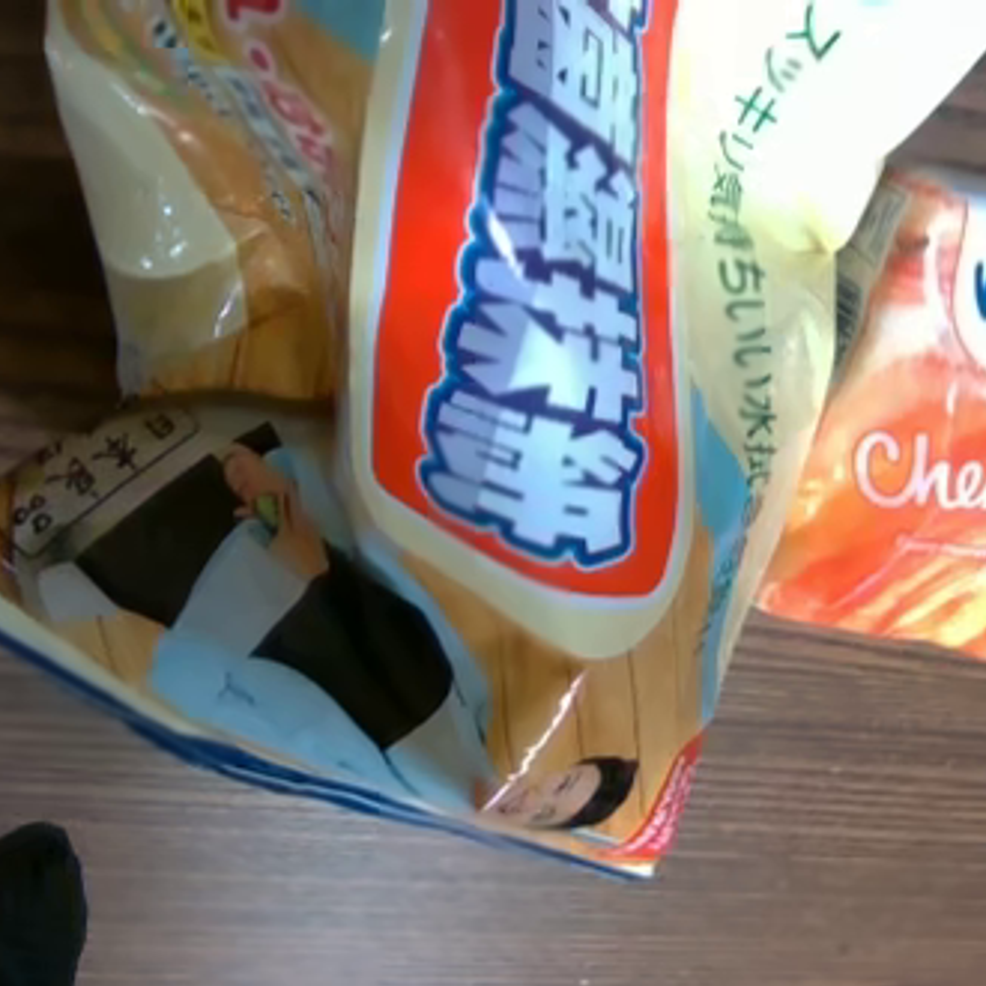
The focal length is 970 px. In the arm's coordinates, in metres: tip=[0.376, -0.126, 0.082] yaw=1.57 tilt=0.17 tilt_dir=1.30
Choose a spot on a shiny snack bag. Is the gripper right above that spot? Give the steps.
Shiny snack bag: at (386, 557)
Going straight down, the gripper lands at: (529, 703)
Error right in the picture ≈ -0.016 m
Error up in the picture ≈ 0.013 m
Picture right, in the arm's axes = (cos(yaw), sin(yaw)) = (cos(1.57), sin(1.57)) = (0.001, 1.000)
Picture up, in the arm's axes = (-sin(yaw), cos(yaw)) = (-1.000, 0.001)
Move = error right × picture right + error up × picture up = -0.016 × (0.001, 1.000) + 0.013 × (-1.000, 0.001) = (-0.013, -0.016) m
New position = tip + move = (0.376, -0.126) + (-0.013, -0.016) = (0.363, -0.142) m
Distance to move = √((-0.013)² + (-0.016)²) = 0.021 m
Lined up (within 0.02 m)? 0.021 ≥ 0.02, so no
